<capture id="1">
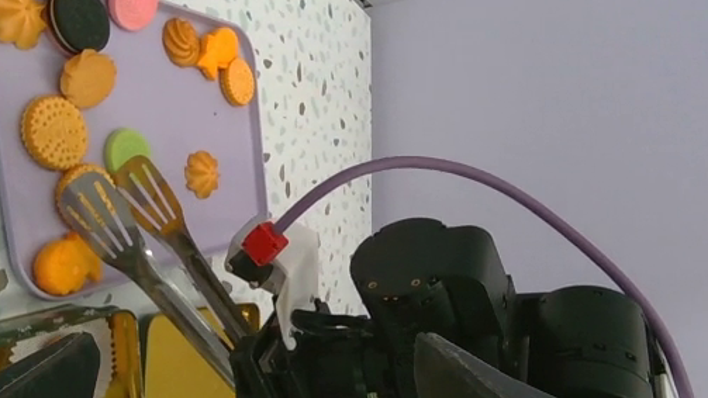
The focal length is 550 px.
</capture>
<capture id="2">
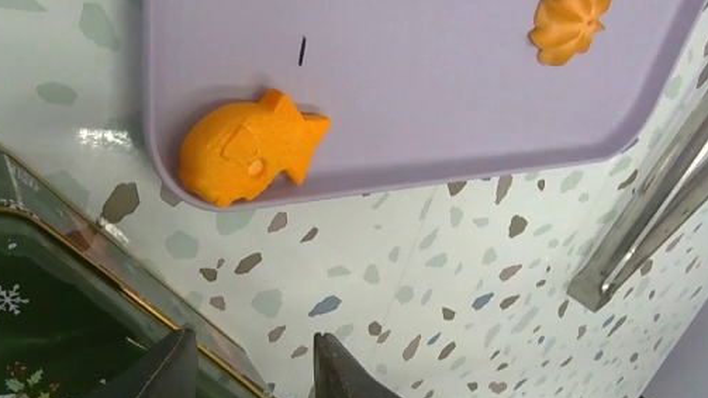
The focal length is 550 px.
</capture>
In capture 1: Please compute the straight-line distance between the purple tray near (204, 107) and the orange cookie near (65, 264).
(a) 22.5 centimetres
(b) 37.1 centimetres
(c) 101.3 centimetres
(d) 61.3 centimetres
(a) 22.5 centimetres
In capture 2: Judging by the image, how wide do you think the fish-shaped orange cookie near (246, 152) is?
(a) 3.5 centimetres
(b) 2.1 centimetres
(a) 3.5 centimetres
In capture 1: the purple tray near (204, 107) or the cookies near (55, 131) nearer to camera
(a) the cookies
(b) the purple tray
(a) the cookies
